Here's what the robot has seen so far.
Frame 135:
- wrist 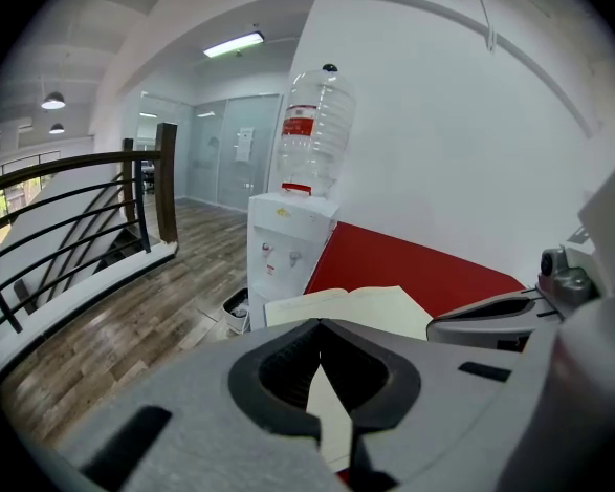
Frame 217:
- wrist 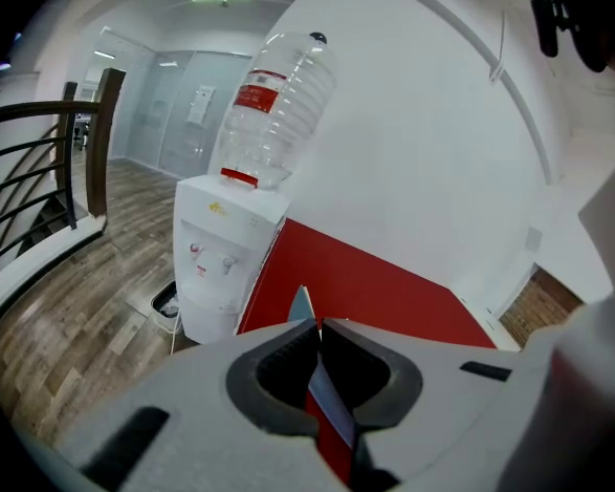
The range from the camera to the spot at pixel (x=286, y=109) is 309 millimetres.
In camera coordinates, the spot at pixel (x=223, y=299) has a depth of 530 millimetres.
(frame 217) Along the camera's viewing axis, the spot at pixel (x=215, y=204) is 361 millimetres out.
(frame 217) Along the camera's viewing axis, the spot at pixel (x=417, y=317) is 431 millimetres out.
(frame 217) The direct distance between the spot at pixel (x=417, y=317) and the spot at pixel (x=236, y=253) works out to 601 millimetres.
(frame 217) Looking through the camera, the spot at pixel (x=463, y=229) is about 665 millimetres away.
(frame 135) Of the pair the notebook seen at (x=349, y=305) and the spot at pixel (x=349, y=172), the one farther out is the spot at pixel (x=349, y=172).
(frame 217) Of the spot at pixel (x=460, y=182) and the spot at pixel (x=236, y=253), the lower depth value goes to the spot at pixel (x=236, y=253).
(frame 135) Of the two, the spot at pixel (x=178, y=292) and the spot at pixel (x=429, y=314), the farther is the spot at pixel (x=178, y=292).
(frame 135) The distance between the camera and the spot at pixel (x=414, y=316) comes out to 240 millimetres.
